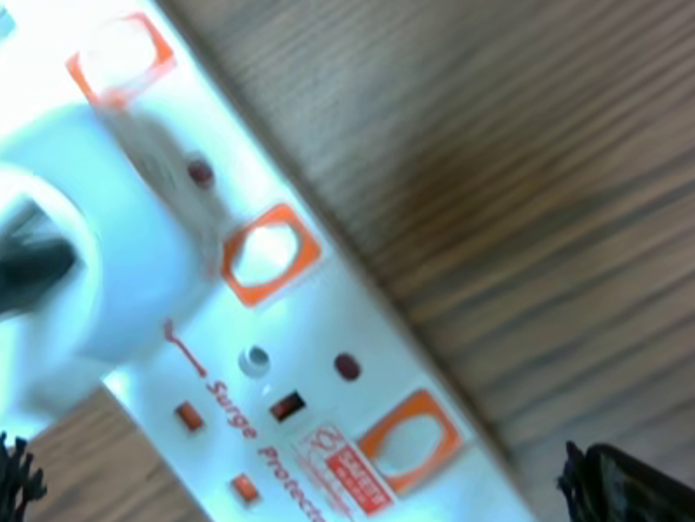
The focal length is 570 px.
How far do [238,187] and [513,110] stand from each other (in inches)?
2.75

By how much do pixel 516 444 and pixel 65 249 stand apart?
123 mm

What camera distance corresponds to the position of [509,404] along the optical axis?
6.04 inches

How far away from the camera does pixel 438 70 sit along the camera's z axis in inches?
5.58

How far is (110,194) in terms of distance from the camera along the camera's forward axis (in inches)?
3.76

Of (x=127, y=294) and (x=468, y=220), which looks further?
(x=468, y=220)

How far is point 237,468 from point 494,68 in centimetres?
11.6

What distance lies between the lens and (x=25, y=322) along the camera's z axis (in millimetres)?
98

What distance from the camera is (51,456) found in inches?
6.58

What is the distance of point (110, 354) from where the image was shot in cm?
10.4

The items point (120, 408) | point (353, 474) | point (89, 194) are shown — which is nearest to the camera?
point (89, 194)

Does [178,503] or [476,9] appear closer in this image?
[476,9]

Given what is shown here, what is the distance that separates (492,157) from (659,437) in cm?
8.5

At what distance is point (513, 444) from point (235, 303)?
0.278 feet

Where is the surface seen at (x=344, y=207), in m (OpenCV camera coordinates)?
(-0.001, -0.014, 0.149)

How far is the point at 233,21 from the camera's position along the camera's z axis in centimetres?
14.4

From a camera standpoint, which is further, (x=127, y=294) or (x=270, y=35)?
(x=270, y=35)

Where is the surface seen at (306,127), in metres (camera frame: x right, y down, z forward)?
(-0.011, -0.035, 0.146)

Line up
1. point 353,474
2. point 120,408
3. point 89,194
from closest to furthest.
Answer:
point 89,194
point 353,474
point 120,408

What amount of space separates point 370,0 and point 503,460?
0.125 meters

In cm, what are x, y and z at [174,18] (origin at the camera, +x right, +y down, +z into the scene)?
(-4.4, -6.2, 14.1)

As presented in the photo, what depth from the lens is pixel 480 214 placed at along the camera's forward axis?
5.78 inches

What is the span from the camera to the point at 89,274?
0.095 meters
